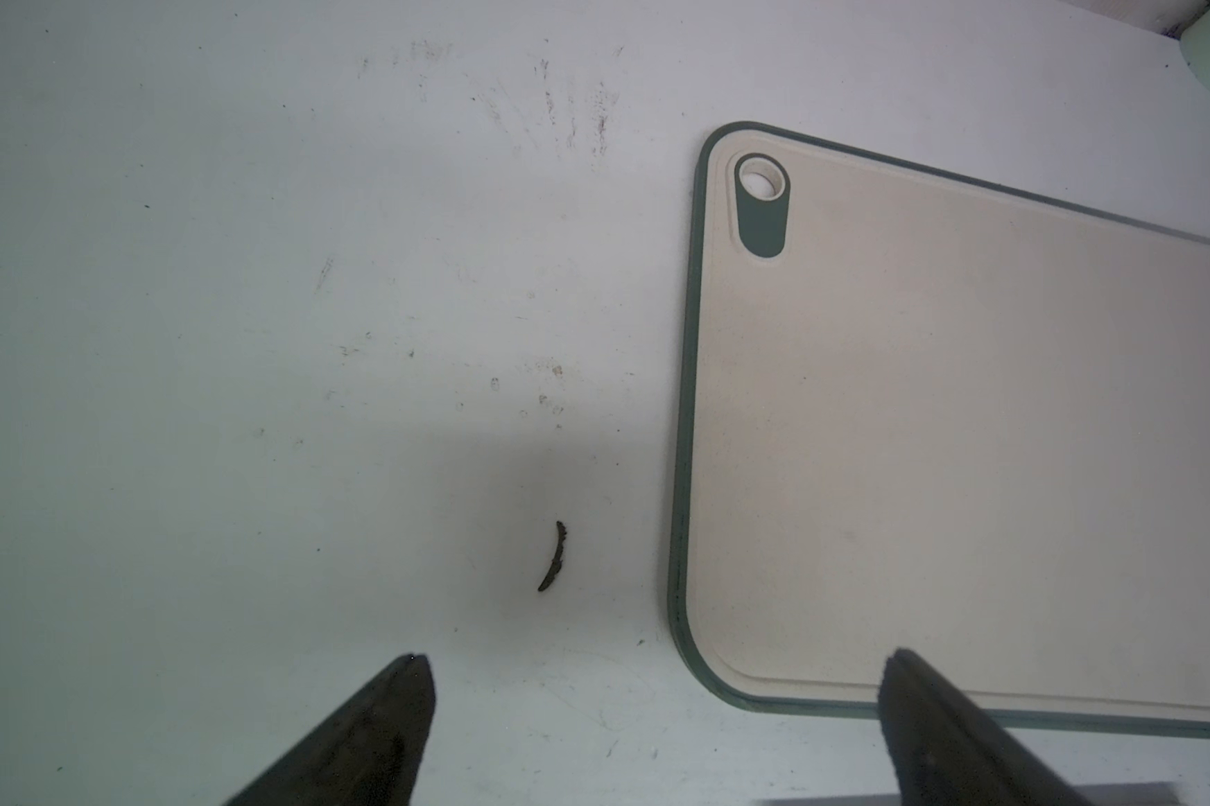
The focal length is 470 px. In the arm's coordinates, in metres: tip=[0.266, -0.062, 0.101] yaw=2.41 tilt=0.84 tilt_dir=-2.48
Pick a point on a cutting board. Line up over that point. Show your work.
Cutting board: pixel (1005, 460)
Where the gripper would land: (614, 636)
Error right in the picture ≈ 0.197 m
Error up in the picture ≈ 0.074 m
Picture right, in the arm's axes = (cos(yaw), sin(yaw)) = (cos(2.41), sin(2.41)) = (-0.744, 0.668)
Picture up, in the arm's axes = (-sin(yaw), cos(yaw)) = (-0.668, -0.744)
Move = error right · picture right + error up · picture up = 0.197 · (-0.744, 0.668) + 0.074 · (-0.668, -0.744) = (-0.196, 0.077) m
Goal = tip + move = (0.266, -0.062) + (-0.196, 0.077) = (0.070, 0.015) m
Length of the move = √((-0.196)² + 0.077²) = 0.211 m
Lined up before moving (within 0.02 m)? 0.211 ≥ 0.02, so no
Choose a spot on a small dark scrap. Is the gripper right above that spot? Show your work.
Small dark scrap: pixel (557, 564)
Where the gripper would land: (614, 636)
Error right in the picture ≈ -0.023 m
Error up in the picture ≈ 0.025 m
Picture right, in the arm's axes = (cos(yaw), sin(yaw)) = (cos(2.41), sin(2.41)) = (-0.744, 0.668)
Picture up, in the arm's axes = (-sin(yaw), cos(yaw)) = (-0.668, -0.744)
Move = error right · picture right + error up · picture up = -0.023 · (-0.744, 0.668) + 0.025 · (-0.668, -0.744) = (0.000, -0.034) m
Goal = tip + move = (0.266, -0.062) + (0.000, -0.034) = (0.266, -0.096) m
Length of the move = √(0.000² + (-0.034)²) = 0.034 m
Lined up (within 0.02 m)? 0.034 ≥ 0.02, so no
